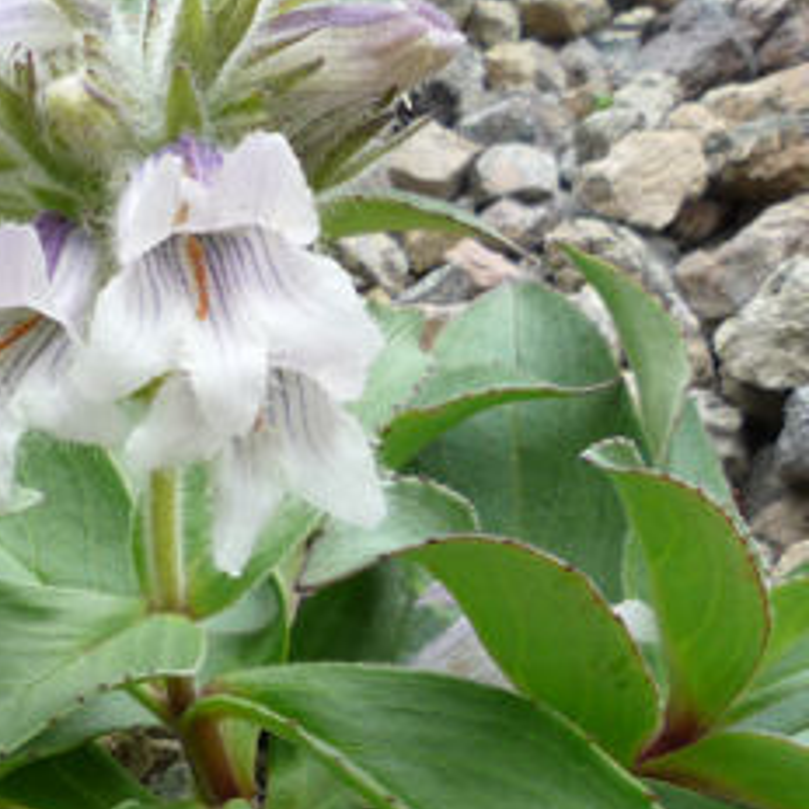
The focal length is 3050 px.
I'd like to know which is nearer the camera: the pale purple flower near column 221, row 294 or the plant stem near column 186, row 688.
pale purple flower

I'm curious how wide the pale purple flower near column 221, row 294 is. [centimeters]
2.4

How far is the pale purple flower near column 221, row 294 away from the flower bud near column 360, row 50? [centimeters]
3.5

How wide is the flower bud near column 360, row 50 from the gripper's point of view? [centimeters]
1.0

